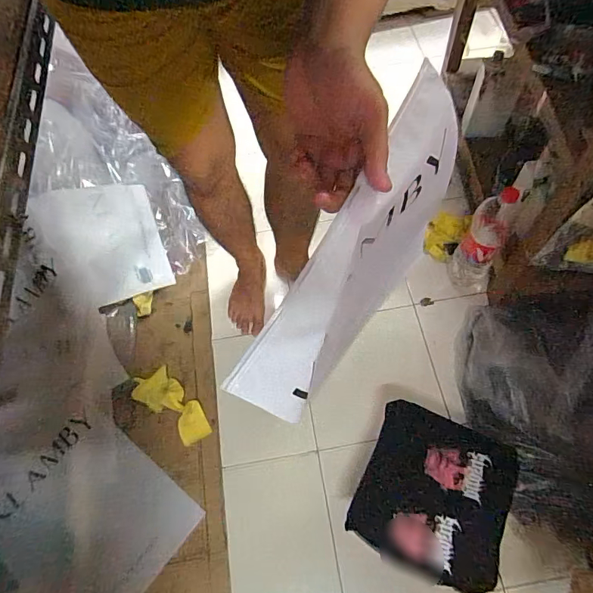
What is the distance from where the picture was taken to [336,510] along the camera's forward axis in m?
0.858

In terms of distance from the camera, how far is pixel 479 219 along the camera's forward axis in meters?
0.936

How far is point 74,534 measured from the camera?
2.669 ft

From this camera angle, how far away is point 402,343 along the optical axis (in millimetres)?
1021

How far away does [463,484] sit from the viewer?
2.314 feet

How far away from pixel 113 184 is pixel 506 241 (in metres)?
0.958

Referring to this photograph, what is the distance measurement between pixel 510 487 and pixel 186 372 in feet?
2.258

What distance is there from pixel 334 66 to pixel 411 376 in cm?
79.7

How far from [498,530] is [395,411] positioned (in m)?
0.239

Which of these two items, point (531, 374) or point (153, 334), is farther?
point (153, 334)

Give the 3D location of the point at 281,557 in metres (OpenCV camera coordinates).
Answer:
(-0.029, 0.513, 0.831)

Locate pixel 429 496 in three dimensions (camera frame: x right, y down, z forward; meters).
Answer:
(0.220, 0.332, 0.702)

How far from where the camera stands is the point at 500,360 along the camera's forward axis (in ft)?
2.930

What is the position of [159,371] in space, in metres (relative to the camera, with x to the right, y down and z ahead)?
(-0.316, 0.173, 0.975)

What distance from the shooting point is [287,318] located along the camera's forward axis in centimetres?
30.7

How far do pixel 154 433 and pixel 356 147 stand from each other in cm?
82.2

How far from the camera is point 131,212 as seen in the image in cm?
110.7

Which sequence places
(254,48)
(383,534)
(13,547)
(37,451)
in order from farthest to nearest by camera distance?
(37,451), (13,547), (383,534), (254,48)

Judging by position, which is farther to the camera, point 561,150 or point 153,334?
point 153,334

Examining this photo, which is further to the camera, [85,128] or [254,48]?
[85,128]

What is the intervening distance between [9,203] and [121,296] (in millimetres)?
659

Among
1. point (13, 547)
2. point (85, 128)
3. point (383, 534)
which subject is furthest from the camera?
point (85, 128)

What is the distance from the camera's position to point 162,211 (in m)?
1.153
